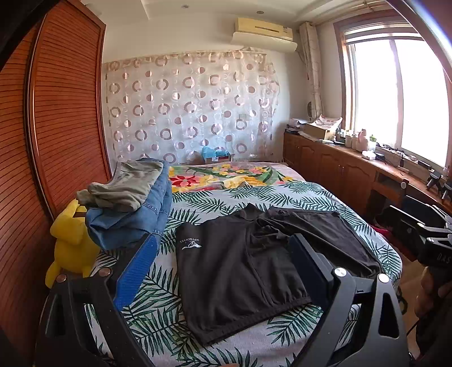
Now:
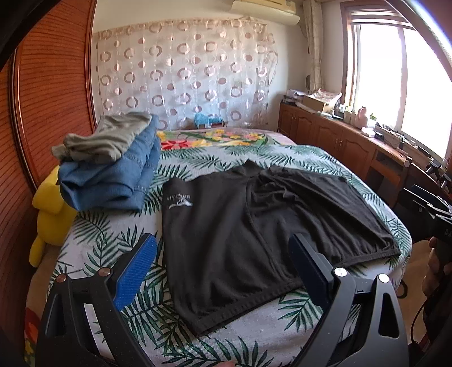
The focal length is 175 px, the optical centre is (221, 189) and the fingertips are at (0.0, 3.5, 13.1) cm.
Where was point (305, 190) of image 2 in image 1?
[298, 230]
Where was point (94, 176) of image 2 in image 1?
[118, 222]
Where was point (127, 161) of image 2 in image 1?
[145, 210]
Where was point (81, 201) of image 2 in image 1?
[106, 242]
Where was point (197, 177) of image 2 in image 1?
[204, 222]
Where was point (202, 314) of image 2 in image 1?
[208, 330]
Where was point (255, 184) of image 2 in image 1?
[254, 227]
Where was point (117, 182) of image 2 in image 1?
[138, 228]
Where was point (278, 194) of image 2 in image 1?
[272, 236]
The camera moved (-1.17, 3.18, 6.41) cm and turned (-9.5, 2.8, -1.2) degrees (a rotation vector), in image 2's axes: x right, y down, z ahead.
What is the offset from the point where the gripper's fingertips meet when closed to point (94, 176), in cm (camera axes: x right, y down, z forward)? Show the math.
In image 1: (118, 222)
Lens distortion: too large to triangulate
Depth ≈ 23.2 cm
Right of the camera ≈ -20.7 cm
Down from the camera ≈ -2.2 cm
From the fingertips = (right, down, depth) - fingertips = (-20.7, -2.2, 23.2) - (0.0, 3.5, 13.1) = (-20.7, -5.7, 10.1) cm
Between the fingers? no
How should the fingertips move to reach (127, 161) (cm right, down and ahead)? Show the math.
In image 1: (145, 210)
Lens distortion: too large to triangulate
Depth ≈ 26.3 cm
Right of the camera ≈ -15.8 cm
Down from the camera ≈ -4.7 cm
From the fingertips = (right, down, depth) - fingertips = (-15.8, -4.7, 26.3) - (0.0, 3.5, 13.1) = (-15.8, -8.2, 13.2) cm
Between the fingers? no
